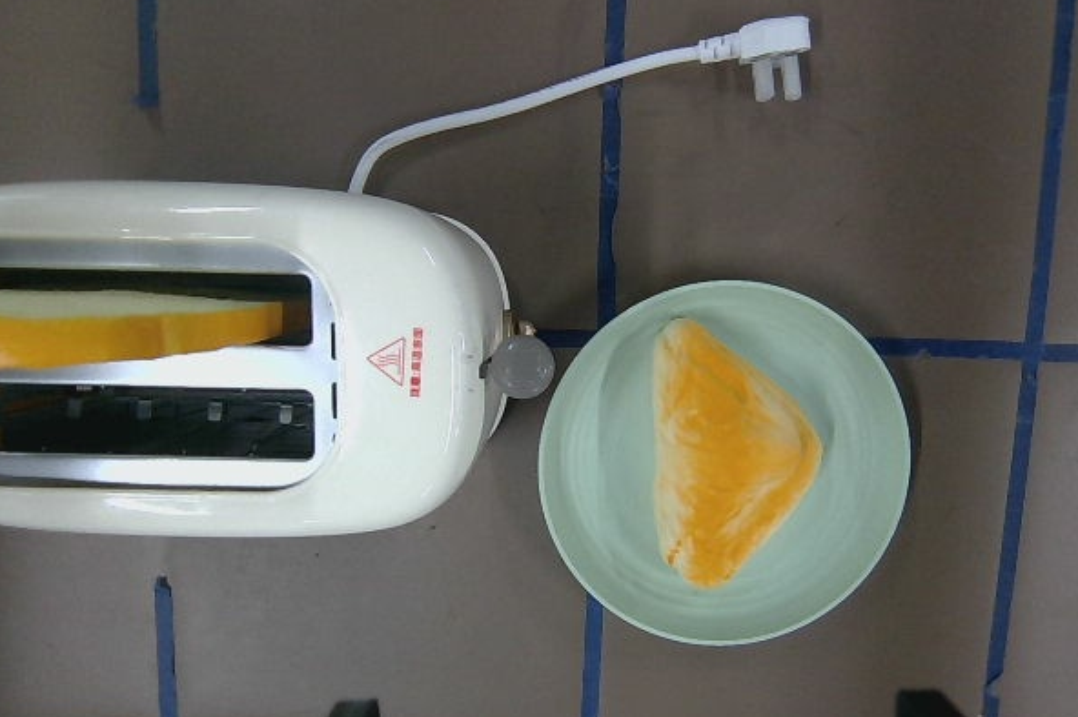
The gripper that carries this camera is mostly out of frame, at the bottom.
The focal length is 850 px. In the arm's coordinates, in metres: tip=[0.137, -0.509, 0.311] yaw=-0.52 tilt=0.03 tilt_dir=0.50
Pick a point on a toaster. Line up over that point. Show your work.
Toaster: at (223, 479)
Going straight down, the gripper lands at: (585, 467)
Error right in the picture ≈ -0.138 m
Error up in the picture ≈ 0.021 m
Picture right, in the arm's axes = (cos(yaw), sin(yaw)) = (cos(-0.52), sin(-0.52)) = (0.868, -0.497)
Picture up, in the arm's axes = (-sin(yaw), cos(yaw)) = (0.497, 0.868)
Move = error right × picture right + error up × picture up = -0.138 × (0.868, -0.497) + 0.021 × (0.497, 0.868) = (-0.109, 0.087) m
New position = tip + move = (0.137, -0.509) + (-0.109, 0.087) = (0.028, -0.422) m
Length of the move = √((-0.109)² + 0.087²) = 0.139 m
Lined up before the move (within 0.02 m)? 0.139 ≥ 0.02, so no
